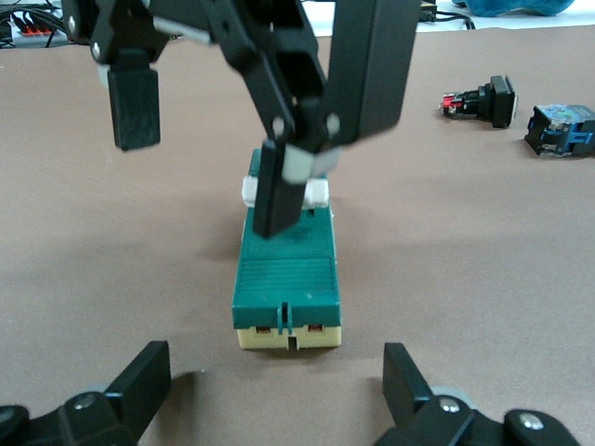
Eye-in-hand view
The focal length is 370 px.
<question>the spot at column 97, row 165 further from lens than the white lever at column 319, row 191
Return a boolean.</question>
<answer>True</answer>
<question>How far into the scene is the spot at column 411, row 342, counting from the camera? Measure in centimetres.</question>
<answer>Depth: 15.7 cm.</answer>
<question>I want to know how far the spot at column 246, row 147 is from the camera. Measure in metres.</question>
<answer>Approximately 0.313 m.</answer>
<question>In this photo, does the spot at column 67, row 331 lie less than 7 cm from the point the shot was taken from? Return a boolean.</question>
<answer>False</answer>
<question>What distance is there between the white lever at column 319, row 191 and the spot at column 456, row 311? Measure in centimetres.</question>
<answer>Somewhere around 8.6 cm.</answer>
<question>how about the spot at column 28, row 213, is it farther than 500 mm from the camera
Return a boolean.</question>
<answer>False</answer>
